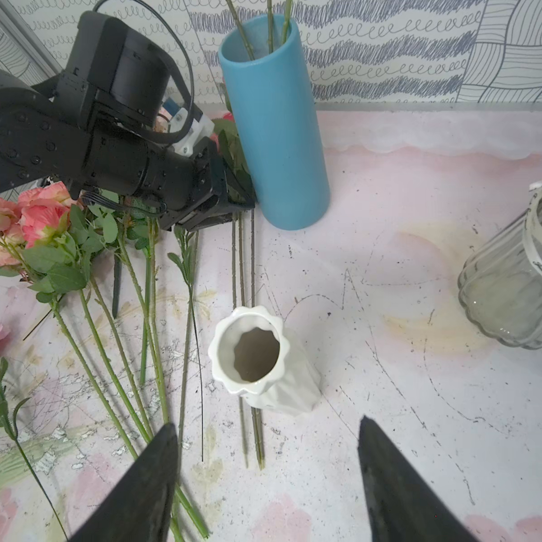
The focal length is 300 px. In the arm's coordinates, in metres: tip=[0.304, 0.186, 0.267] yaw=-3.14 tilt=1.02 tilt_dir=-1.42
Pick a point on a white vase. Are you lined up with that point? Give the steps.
White vase: at (284, 390)
Where the gripper would land if it went straight down: (323, 452)
Gap right in the image ≈ -0.011 m
Gap up in the image ≈ 0.030 m
Image right, in the arm's axes = (cos(yaw), sin(yaw)) = (cos(-3.14), sin(-3.14)) = (-1.000, -0.002)
Image up, in the arm's axes = (-sin(yaw), cos(yaw)) = (0.002, -1.000)
Move = gap right × image right + gap up × image up = -0.011 × (-1.000, -0.002) + 0.030 × (0.002, -1.000) = (0.011, -0.030) m
Target = tip + move = (0.304, 0.186) + (0.011, -0.030) = (0.315, 0.156) m
Length of the move = √(0.011² + (-0.030)²) = 0.032 m
Lined up (within 0.02 m)? 0.032 ≥ 0.02, so no
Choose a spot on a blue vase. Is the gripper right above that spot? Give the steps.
Blue vase: at (269, 81)
Where the gripper would land if it went straight down: (323, 452)
Gap right in the image ≈ -0.008 m
Gap up in the image ≈ 0.248 m
Image right, in the arm's axes = (cos(yaw), sin(yaw)) = (cos(-3.14), sin(-3.14)) = (-1.000, -0.002)
Image up, in the arm's axes = (-sin(yaw), cos(yaw)) = (0.002, -1.000)
Move = gap right × image right + gap up × image up = -0.008 × (-1.000, -0.002) + 0.248 × (0.002, -1.000) = (0.008, -0.248) m
Target = tip + move = (0.304, 0.186) + (0.008, -0.248) = (0.312, -0.062) m
Length of the move = √(0.008² + (-0.248)²) = 0.248 m
Lined up (within 0.02 m)? 0.248 ≥ 0.02, so no
